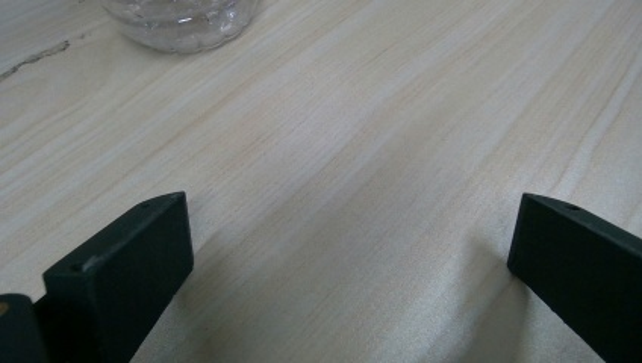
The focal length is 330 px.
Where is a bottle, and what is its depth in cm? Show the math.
Pixel: (174, 26)
Edge pixels: (118, 26), (246, 26)
Span in the image = 246 - 118 = 128 px
True span: about 4.8 cm
Distance from the camera = focal length * true span / span in the image = 330 * 4.8 / 128 = 12.4 cm
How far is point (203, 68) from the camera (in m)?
0.132
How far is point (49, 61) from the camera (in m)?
0.135
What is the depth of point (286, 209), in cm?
10.5
